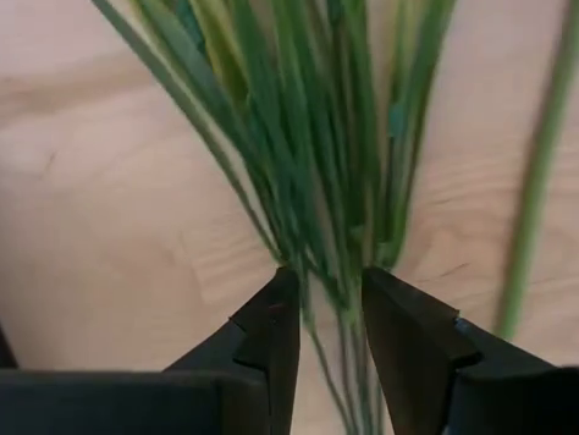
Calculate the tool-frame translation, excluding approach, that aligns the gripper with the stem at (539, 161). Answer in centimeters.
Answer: 6.9 centimeters to the right, 3.0 centimeters up
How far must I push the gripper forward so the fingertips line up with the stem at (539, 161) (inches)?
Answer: 1.1 inches
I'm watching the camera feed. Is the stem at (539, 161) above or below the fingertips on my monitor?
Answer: above
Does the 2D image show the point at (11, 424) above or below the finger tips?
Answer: below
